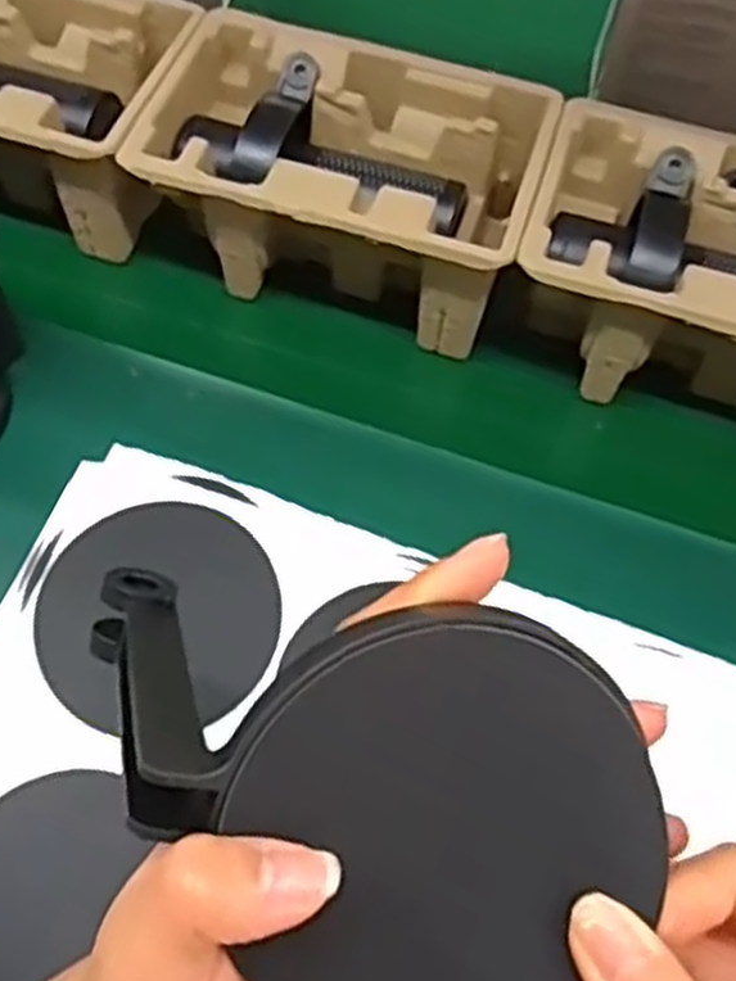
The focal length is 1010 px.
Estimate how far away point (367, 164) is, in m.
0.564
